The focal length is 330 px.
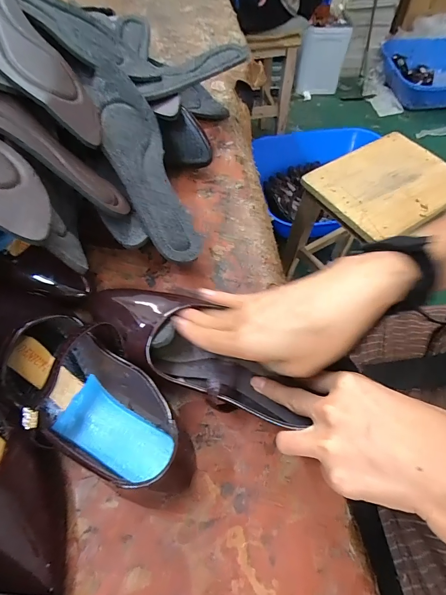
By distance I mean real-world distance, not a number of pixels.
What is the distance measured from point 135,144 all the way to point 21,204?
177 mm

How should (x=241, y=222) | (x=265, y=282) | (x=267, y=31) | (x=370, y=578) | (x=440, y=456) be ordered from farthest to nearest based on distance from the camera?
(x=267, y=31), (x=241, y=222), (x=265, y=282), (x=370, y=578), (x=440, y=456)

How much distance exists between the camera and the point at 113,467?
0.26 meters

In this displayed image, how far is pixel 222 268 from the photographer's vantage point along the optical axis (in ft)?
1.24

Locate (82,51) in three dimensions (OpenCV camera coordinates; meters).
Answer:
(-0.171, -0.298, 0.402)

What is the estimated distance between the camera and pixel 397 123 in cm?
172.5

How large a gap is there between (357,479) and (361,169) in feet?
2.43

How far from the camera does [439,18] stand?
1.97 meters

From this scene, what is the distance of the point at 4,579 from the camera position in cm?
22.7

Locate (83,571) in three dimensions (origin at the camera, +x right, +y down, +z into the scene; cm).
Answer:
(-10.0, 19.7, 23.8)

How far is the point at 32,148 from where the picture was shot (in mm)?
295

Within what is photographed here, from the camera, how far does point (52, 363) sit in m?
0.31

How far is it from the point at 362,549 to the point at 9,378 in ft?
1.08

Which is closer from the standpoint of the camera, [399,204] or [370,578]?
[370,578]

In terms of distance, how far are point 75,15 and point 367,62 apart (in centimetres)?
197.2

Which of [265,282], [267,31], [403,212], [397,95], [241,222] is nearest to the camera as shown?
[265,282]

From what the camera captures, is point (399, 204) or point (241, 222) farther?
point (399, 204)

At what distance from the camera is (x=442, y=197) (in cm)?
73.1

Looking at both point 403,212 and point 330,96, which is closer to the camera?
point 403,212

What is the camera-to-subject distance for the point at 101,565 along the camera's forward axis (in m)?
0.24

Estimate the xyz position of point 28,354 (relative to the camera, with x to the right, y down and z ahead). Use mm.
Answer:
(-185, 54, 315)

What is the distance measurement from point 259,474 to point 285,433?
2.41 inches

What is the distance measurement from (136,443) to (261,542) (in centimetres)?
12.0
